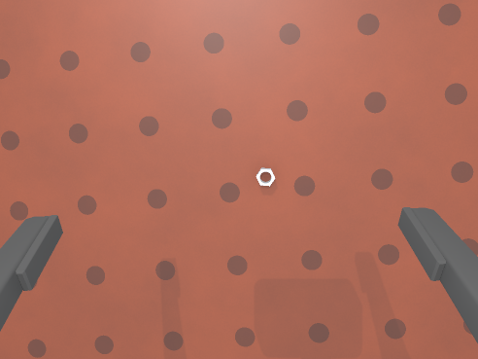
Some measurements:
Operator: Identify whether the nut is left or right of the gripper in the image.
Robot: right
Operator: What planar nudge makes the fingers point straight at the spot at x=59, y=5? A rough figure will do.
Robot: 103 millimetres left and 35 millimetres up in the gripper frame.
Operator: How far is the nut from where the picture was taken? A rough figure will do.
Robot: Somewhere near 215 millimetres.
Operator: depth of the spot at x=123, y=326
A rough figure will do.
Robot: It's roughly 231 millimetres from the lens.
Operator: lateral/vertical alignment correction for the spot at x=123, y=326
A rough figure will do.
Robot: Move 67 millimetres left and 145 millimetres down.
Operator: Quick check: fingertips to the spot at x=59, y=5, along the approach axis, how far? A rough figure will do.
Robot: About 153 millimetres, forward only.
